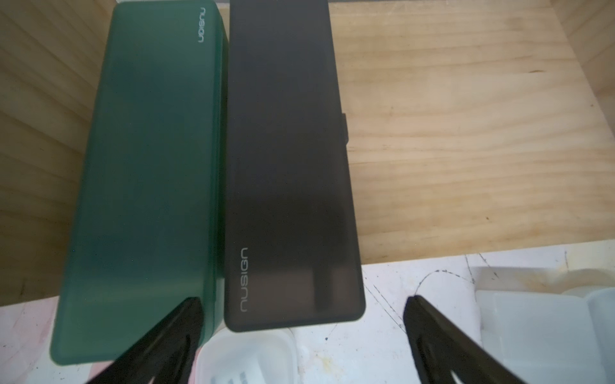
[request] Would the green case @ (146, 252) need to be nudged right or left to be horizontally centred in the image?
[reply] right
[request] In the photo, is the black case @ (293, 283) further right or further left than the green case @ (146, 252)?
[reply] right
